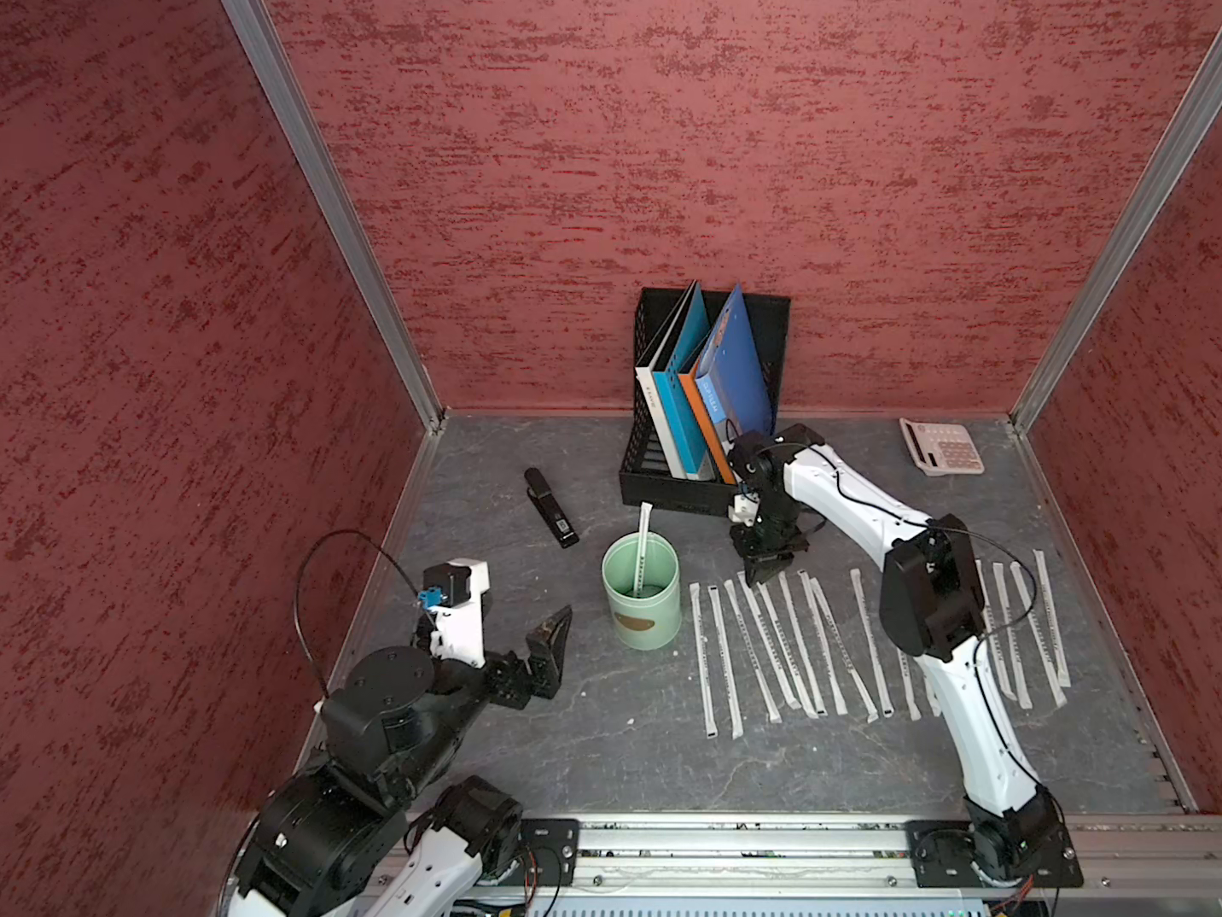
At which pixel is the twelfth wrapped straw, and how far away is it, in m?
(1040, 568), 1.011 m
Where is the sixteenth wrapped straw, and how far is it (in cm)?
(757, 616), 95.9 cm
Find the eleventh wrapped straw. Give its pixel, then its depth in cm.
(998, 573), 100.8 cm
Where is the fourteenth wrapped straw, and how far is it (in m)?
(723, 653), 0.918 m
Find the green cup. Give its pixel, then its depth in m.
(645, 622), 0.866 m
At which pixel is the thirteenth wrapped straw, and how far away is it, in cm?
(766, 686), 88.9 cm
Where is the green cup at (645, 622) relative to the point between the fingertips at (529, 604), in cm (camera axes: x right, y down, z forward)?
10.2, 7.1, 22.0
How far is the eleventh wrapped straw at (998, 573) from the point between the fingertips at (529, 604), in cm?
75.8
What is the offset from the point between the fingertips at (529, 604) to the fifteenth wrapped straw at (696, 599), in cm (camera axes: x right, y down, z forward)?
17.3, 6.2, 32.8
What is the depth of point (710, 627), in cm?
94.6
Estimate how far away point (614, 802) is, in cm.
79.3
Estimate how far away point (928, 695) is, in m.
0.883
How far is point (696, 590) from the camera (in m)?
0.979
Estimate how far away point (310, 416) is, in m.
0.880
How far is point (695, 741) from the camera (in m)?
0.844
